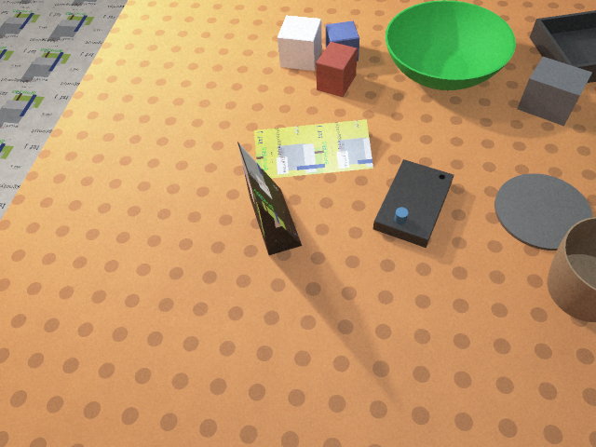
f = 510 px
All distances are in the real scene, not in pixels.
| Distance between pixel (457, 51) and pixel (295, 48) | 22.6 cm |
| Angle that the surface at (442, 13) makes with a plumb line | 27° |
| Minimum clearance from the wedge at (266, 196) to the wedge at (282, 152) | 1.8 cm |
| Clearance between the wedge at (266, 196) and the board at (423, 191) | 8.0 cm |
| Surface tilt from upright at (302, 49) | 0° |
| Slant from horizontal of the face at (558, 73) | 0° |
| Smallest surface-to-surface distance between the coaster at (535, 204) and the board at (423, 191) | 5.0 cm |
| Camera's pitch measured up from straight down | 34° |
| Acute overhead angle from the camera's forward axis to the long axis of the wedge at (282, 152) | 90° |
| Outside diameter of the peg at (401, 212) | 1.3 cm |
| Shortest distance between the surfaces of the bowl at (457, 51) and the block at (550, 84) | 3.1 cm |
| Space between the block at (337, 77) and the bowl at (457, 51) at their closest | 3.7 cm |
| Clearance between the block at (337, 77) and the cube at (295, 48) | 1.9 cm |
